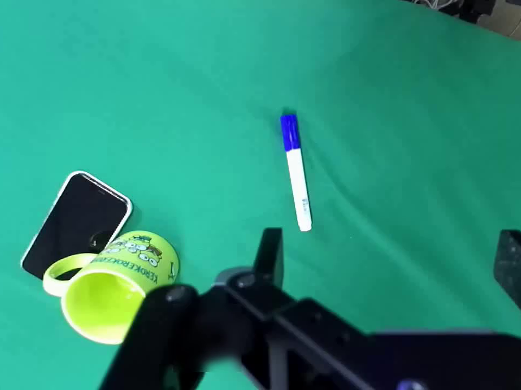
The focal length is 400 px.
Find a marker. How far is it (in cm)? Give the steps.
Location: (290, 126)
Edges: (287, 115), (304, 230)
Size in the image = √((304 - 287)² + (230 - 115)²) = 116 px
True size ≈ 13.3 cm
Distance = focal length × true size / size in the image = 400 × 13.3 / 116 = 45.9 cm
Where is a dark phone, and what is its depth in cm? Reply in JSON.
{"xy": [89, 213], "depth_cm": 45.5}
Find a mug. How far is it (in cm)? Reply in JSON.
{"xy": [135, 267], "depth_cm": 39.9}
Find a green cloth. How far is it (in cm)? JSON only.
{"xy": [475, 136], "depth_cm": 43.9}
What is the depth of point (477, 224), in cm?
47.1
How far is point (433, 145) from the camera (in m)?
0.441
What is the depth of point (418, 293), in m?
0.500
